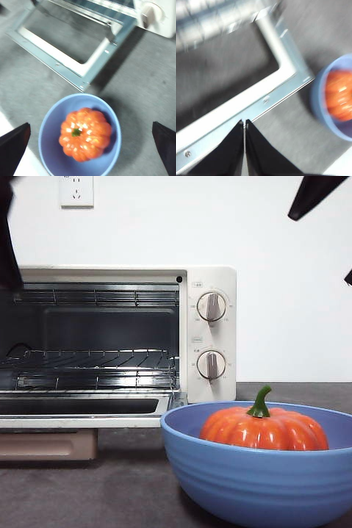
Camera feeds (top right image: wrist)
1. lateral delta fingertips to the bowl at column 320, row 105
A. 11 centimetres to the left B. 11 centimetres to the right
B. 11 centimetres to the right
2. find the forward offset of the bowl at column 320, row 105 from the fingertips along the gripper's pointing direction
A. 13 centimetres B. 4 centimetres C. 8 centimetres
A. 13 centimetres
